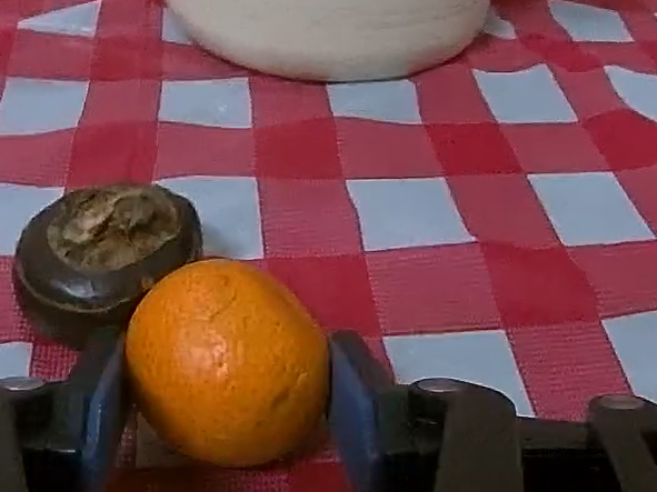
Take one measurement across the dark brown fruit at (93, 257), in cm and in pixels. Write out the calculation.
True size ≈ 4.2 cm
Edges: (33, 314), (167, 190)
Size in pixels = √((167 - 33)² + (314 - 190)²) = 183 px
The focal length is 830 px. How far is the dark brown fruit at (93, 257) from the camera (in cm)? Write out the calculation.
Distance from the camera = focal length · true size / size in pixels = 830 · 4.2 / 183 = 19.0 cm
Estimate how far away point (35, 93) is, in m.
0.280
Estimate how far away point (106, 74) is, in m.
0.292
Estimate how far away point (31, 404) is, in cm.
10.2
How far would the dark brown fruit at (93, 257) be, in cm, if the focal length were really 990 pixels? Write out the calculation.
Distance from the camera = focal length · true size / size in pixels = 990 · 4.2 / 183 = 22.7 cm
